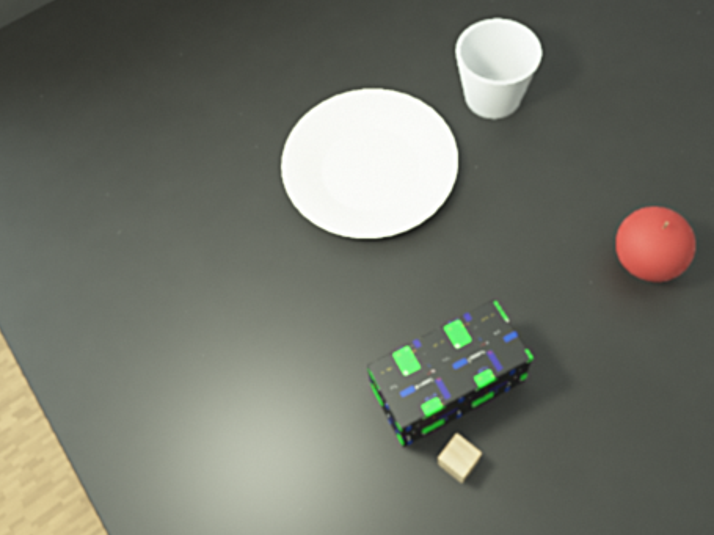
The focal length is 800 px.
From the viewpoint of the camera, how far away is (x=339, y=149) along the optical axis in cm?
89.3

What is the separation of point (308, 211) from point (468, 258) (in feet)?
0.575

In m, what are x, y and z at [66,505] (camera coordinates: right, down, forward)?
(-0.537, 0.439, 1.536)

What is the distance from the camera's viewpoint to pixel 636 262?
2.505 feet

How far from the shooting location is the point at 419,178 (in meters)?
0.868

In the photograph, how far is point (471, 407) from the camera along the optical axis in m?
0.749

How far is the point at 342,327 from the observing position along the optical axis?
0.807 m

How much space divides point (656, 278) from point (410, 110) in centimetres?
32.2

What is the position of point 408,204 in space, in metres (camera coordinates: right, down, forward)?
(0.056, -0.067, 0.851)

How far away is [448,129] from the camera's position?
0.873 metres

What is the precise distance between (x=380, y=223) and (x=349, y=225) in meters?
0.033

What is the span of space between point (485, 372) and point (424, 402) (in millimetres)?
60

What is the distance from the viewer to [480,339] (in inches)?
28.21

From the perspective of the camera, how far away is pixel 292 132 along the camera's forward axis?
0.887 metres

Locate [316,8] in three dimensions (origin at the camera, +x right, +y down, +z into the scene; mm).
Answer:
(-52, -329, 993)

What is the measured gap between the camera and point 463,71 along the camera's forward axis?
2.760 feet
